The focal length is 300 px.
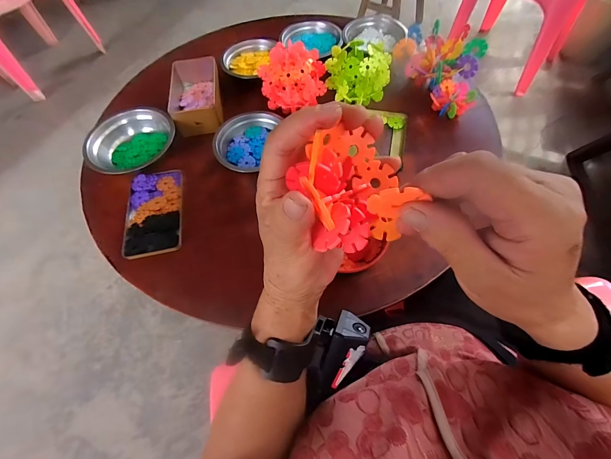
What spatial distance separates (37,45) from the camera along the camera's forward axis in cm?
152.2

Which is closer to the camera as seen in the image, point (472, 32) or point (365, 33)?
point (365, 33)

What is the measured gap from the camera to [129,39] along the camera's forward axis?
164.5 cm

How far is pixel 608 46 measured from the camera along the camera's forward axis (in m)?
1.305

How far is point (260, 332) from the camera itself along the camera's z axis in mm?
233

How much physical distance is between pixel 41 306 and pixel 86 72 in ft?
3.807

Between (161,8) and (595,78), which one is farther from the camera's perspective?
(161,8)

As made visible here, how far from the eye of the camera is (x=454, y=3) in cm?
152.9

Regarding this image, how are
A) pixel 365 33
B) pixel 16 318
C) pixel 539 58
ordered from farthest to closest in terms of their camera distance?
pixel 539 58, pixel 16 318, pixel 365 33

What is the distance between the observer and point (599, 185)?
3.372 ft

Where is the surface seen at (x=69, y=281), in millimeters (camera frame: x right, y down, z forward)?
(-798, 174, 1023)

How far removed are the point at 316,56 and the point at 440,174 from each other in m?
0.528

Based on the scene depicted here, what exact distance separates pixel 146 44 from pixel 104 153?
1.444m

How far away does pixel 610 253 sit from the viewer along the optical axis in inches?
35.18

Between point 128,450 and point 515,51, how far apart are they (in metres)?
2.023

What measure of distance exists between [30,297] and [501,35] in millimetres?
2160

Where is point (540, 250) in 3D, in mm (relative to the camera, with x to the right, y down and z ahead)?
(101, 9, 130)

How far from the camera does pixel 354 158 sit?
0.680 feet

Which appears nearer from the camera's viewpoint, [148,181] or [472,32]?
[148,181]

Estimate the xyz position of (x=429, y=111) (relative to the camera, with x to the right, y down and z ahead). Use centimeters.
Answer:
(24.5, -23.3, 59.8)

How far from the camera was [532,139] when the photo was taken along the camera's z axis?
3.734 ft

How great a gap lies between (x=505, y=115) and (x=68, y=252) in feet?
5.680

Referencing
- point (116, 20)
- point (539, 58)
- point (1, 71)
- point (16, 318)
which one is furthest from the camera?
point (116, 20)
